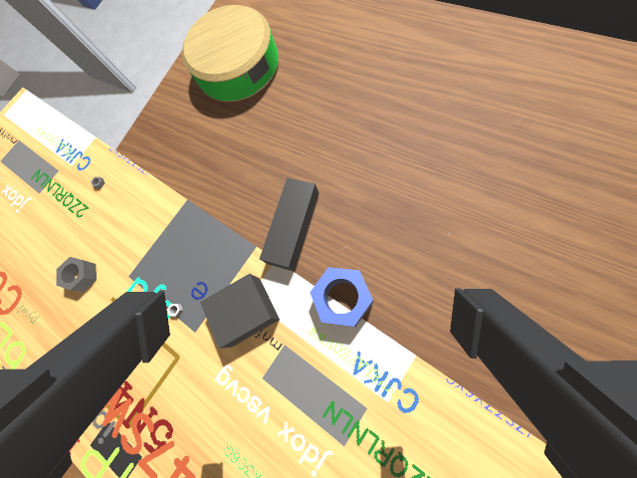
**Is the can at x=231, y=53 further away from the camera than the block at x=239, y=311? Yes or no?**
yes

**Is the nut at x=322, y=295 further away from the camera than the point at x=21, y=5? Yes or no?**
no

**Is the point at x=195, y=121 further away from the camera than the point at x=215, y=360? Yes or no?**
yes

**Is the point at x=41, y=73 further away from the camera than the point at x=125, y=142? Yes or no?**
yes

